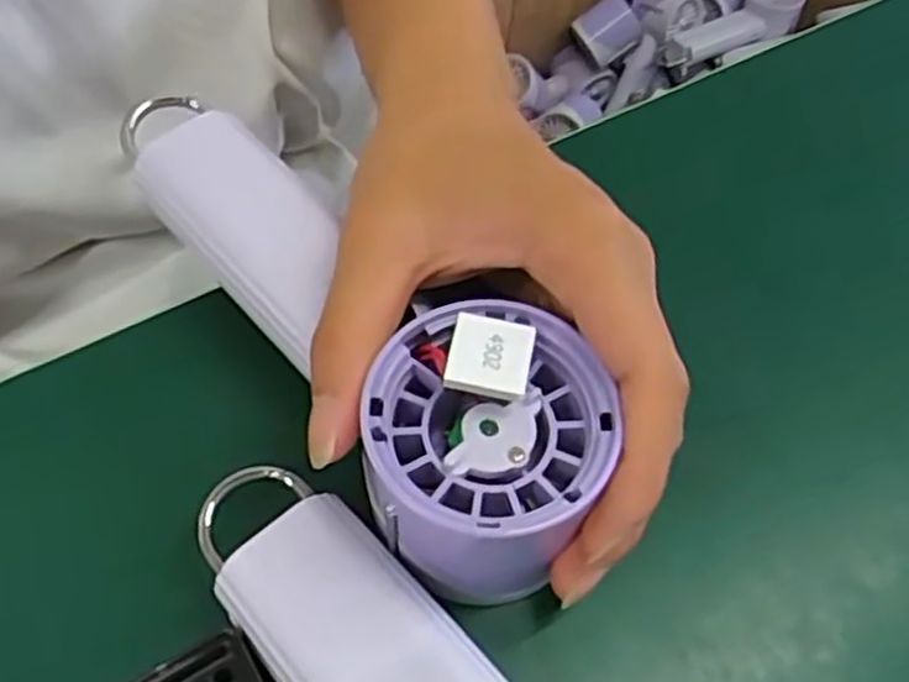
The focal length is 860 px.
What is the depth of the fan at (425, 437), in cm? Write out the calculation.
Edge pixels: (173, 97), (525, 597)
True size ≈ 18.0 cm
Apparent size = √((525 - 173)² + (597 - 97)²) = 611 px
Depth = focal length × true size / apparent size = 860 × 18.0 / 611 = 25.3 cm
